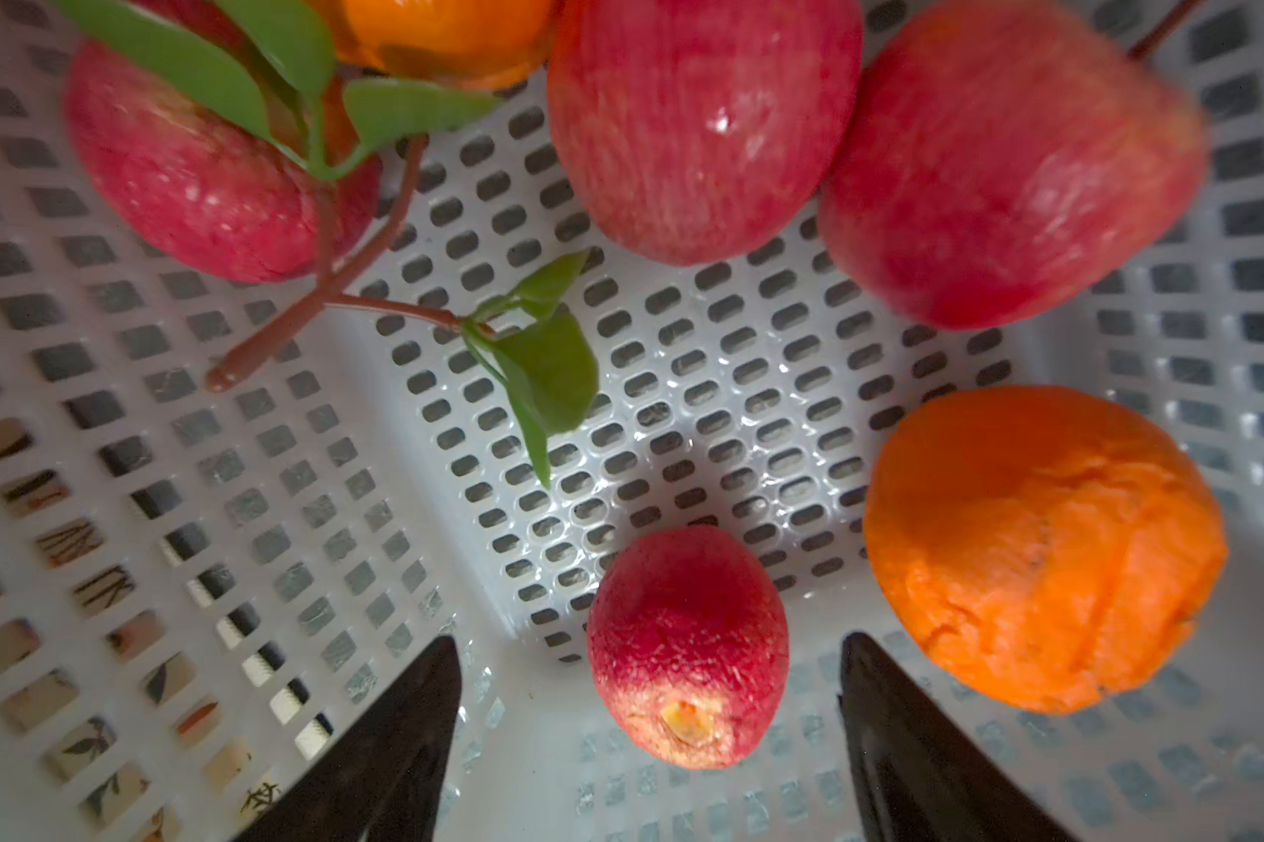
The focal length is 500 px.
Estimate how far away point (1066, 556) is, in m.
0.097
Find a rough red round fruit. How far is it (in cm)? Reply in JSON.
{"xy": [689, 653], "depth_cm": 11.6}
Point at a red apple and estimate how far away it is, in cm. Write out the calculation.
Position in the image: (1022, 160)
Edges: (866, 75), (1122, 262)
Span in the image = √((1122 − 866)² + (262 − 75)²) = 317 px
Actual span ≈ 5.2 cm
Depth = focal length × actual span / span in the image = 500 × 5.2 / 317 = 8.2 cm
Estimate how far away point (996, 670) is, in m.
0.108
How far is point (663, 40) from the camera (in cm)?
7.8
